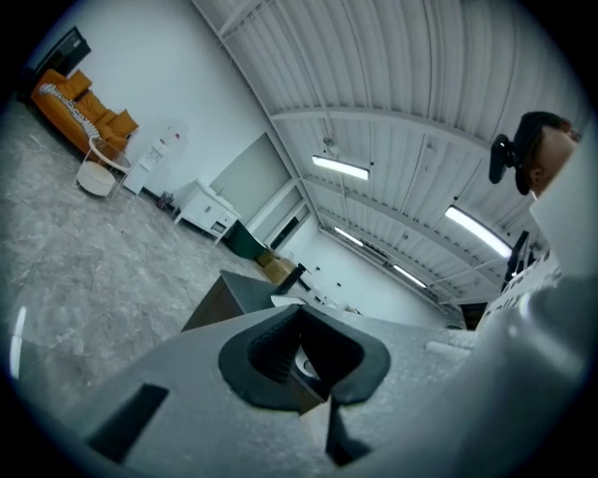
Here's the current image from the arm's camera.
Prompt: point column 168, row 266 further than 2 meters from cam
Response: no

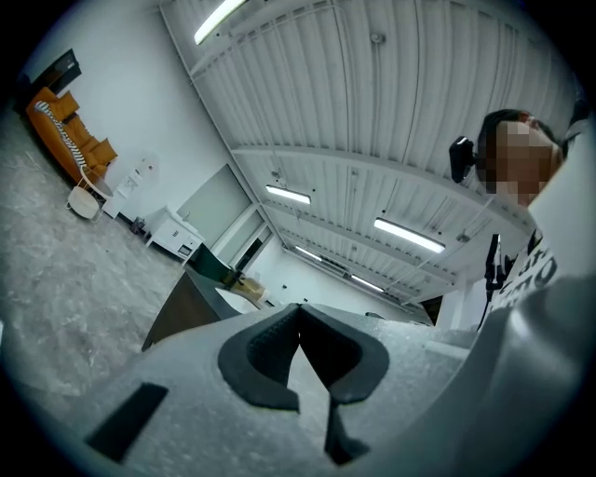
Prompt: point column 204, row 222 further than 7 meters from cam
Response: no

